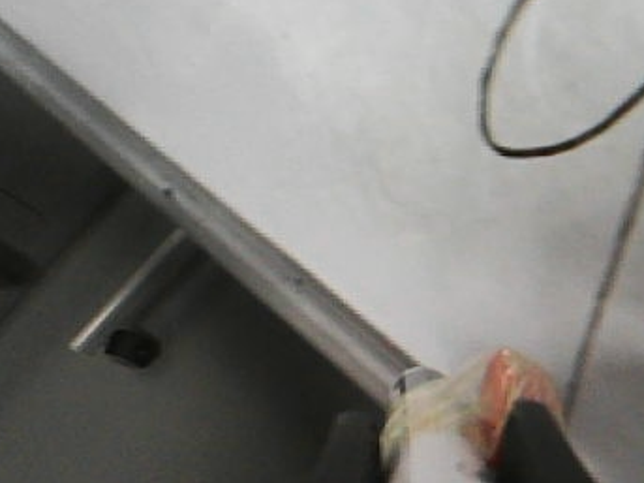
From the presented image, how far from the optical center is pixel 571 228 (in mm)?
200

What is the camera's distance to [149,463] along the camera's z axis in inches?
53.99

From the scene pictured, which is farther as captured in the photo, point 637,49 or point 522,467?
point 637,49

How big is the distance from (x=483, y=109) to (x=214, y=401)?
1.189 m

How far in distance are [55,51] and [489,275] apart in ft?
0.670

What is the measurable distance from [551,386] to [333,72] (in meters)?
0.097

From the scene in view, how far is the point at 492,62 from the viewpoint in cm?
20.1

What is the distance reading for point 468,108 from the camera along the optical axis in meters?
0.211

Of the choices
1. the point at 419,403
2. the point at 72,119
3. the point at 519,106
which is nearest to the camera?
the point at 419,403

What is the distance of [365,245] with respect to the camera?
0.254m

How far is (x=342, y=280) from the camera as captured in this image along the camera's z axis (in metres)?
0.266

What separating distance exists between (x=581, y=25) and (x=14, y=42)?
0.260m

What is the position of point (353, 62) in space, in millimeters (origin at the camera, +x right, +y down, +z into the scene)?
(8, -45, 233)

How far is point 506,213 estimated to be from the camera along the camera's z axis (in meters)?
0.213

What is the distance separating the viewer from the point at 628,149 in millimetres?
184

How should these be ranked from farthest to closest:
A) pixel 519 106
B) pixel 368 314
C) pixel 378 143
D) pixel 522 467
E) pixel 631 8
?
1. pixel 368 314
2. pixel 378 143
3. pixel 519 106
4. pixel 631 8
5. pixel 522 467

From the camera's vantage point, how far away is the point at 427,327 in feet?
0.807

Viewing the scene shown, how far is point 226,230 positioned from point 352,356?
0.064 metres

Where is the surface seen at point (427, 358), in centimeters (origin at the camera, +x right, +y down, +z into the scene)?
(2.9, 3.2, 25.0)

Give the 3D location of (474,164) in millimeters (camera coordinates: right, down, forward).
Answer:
(36, -18, 215)

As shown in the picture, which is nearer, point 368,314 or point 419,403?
point 419,403

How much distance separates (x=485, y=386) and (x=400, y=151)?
0.373ft

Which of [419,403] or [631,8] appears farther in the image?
[631,8]
